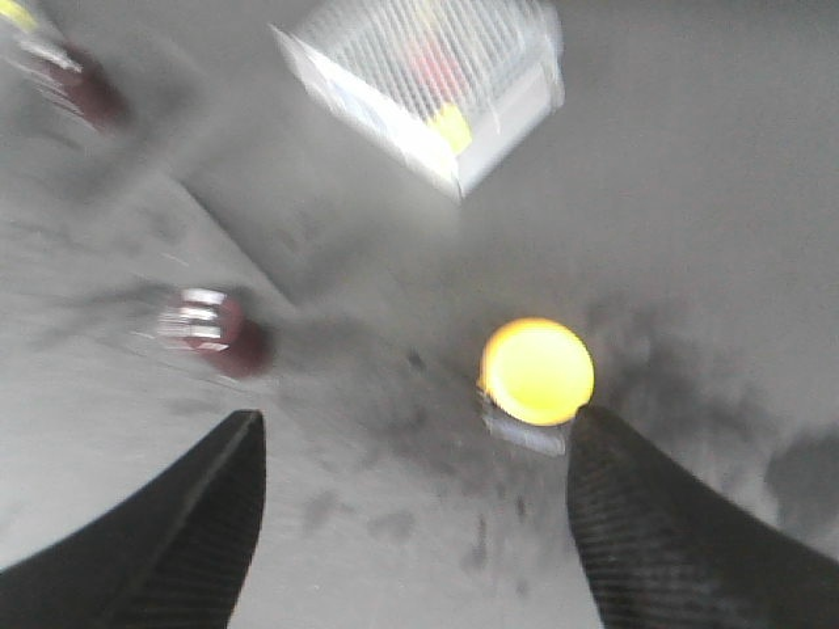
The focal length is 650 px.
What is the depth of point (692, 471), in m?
0.28
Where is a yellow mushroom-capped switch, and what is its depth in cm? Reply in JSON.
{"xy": [538, 367], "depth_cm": 23.4}
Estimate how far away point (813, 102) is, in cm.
34.0
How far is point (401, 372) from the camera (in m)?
0.31
